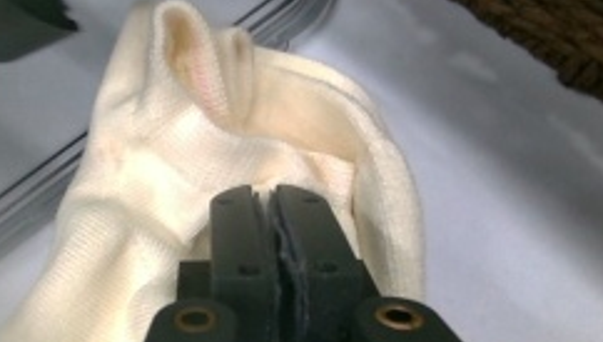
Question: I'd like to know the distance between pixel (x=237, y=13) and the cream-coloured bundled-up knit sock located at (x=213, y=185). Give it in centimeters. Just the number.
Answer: 7.6

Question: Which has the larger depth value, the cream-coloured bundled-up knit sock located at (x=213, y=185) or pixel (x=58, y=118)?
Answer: pixel (x=58, y=118)

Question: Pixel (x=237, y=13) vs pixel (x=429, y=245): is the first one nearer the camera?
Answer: no

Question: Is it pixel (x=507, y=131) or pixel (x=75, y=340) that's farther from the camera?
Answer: pixel (x=507, y=131)

